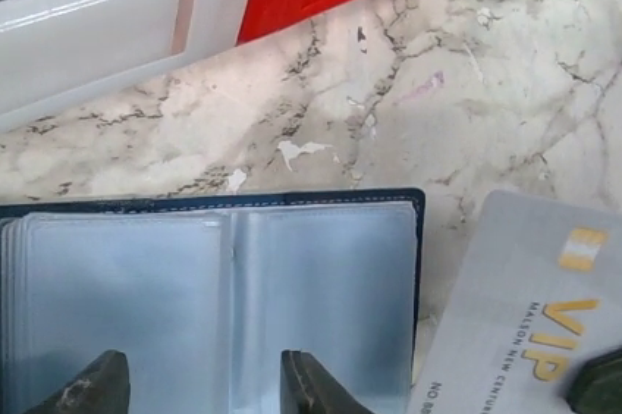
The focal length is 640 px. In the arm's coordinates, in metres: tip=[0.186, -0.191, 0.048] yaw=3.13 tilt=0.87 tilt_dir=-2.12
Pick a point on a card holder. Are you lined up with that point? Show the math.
Card holder: at (195, 351)
Spot straight below the gripper: (153, 338)
Error right in the image: about 0.013 m
Error up in the image: about -0.006 m
Image right, in the arm's axes = (cos(yaw), sin(yaw)) = (cos(3.13), sin(3.13)) = (-1.000, 0.012)
Image up, in the arm's axes = (-sin(yaw), cos(yaw)) = (-0.012, -1.000)
Move = error right * image right + error up * image up = 0.013 * (-1.000, 0.012) + (-0.006) * (-0.012, -1.000) = (-0.013, 0.006) m
Target = tip + move = (0.186, -0.191) + (-0.013, 0.006) = (0.173, -0.185) m
Length of the move = sqrt((-0.013)^2 + 0.006^2) = 0.014 m
Lined up (within 0.02 m)? 0.014 < 0.02, so yes
